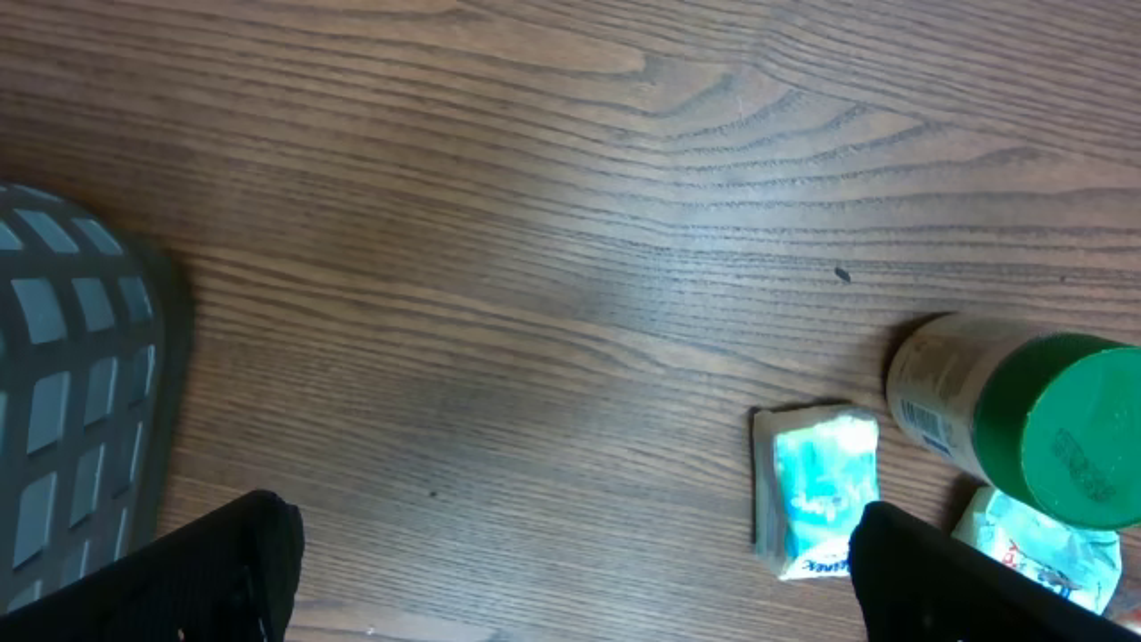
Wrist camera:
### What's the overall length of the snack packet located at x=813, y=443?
About 75 mm.

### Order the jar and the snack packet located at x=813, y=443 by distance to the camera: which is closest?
The jar.

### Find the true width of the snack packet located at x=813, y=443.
About 52 mm.

